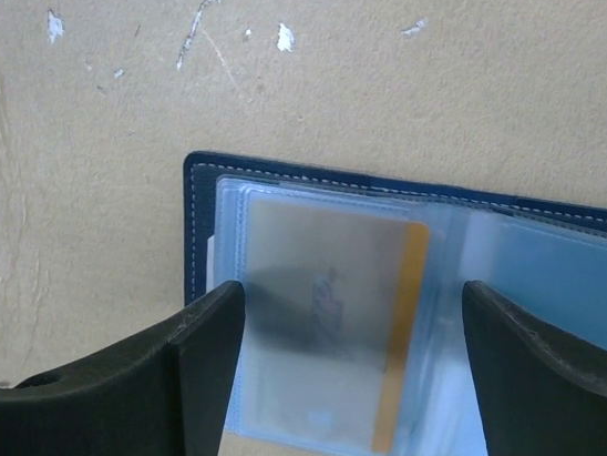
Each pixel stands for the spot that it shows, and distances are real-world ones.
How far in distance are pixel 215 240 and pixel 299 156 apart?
1.53 inches

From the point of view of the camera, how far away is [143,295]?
0.177m

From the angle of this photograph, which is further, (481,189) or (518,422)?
(481,189)

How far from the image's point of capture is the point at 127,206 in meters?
0.168

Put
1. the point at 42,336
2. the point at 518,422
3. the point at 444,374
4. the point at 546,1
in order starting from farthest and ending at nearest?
the point at 42,336
the point at 444,374
the point at 546,1
the point at 518,422

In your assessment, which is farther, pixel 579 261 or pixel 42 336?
pixel 42 336

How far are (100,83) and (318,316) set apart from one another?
10.0cm

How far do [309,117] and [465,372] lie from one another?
0.095 meters

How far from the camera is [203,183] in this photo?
0.159 meters

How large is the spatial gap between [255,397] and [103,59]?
0.396 ft

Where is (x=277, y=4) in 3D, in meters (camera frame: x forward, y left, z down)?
(0.138, 0.007, -0.063)

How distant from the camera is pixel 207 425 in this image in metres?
0.115

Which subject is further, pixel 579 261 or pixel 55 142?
pixel 55 142

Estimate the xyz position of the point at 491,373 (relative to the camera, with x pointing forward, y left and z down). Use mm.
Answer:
(114, -47, 36)

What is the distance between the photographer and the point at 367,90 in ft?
0.458

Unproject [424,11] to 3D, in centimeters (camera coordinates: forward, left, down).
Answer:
(13.0, -3.3, -5.9)

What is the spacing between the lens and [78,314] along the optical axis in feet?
0.612

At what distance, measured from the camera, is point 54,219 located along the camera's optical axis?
6.92 inches

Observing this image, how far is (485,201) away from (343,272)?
4.9cm

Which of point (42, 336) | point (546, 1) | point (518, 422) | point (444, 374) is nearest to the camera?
point (518, 422)

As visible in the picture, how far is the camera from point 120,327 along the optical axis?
184 mm

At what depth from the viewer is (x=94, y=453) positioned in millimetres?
68

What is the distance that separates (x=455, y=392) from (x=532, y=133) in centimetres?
8.6
